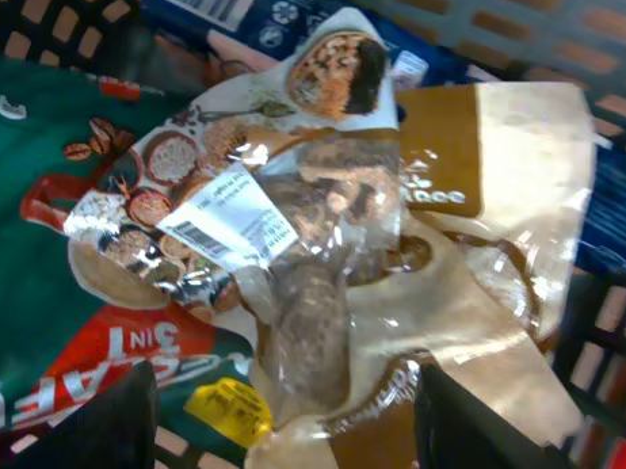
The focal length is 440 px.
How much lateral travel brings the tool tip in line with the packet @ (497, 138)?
About 9.2 cm to the right, I think.
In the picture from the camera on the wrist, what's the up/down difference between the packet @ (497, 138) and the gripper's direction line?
Estimate: 2.5 cm up.
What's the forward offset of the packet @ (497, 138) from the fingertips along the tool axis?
Looks like 11.9 cm.
